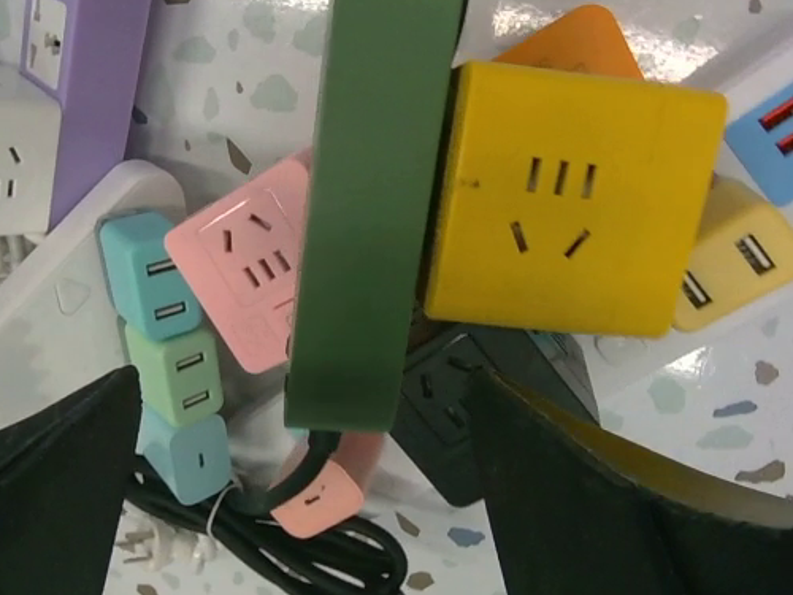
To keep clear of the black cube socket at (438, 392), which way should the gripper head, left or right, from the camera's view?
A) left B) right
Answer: A)
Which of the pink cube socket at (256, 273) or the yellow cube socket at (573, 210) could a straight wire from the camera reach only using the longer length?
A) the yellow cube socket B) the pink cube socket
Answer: B)
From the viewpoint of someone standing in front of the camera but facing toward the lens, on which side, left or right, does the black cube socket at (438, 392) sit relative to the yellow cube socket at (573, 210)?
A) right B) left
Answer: A)
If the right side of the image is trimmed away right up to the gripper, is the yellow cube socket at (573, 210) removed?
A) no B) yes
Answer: B)
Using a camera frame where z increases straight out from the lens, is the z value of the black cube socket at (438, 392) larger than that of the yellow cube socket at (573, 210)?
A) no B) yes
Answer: B)
